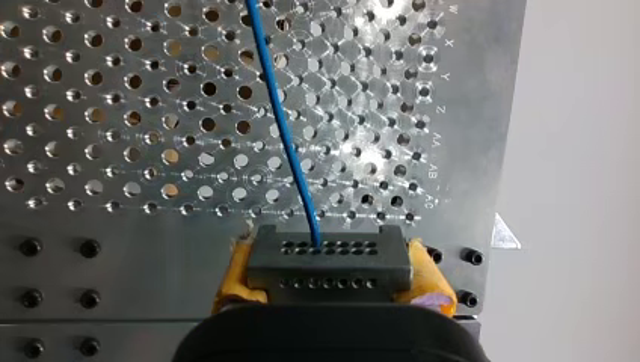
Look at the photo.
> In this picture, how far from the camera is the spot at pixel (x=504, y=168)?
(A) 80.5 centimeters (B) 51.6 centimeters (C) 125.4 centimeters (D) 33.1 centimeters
(D) 33.1 centimeters
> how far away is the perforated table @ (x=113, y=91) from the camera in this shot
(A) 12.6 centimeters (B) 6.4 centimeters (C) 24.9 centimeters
(C) 24.9 centimeters
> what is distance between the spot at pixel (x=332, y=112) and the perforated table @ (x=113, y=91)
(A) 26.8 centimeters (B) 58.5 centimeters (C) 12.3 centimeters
(C) 12.3 centimeters
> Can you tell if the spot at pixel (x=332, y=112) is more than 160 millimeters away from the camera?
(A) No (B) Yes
(B) Yes
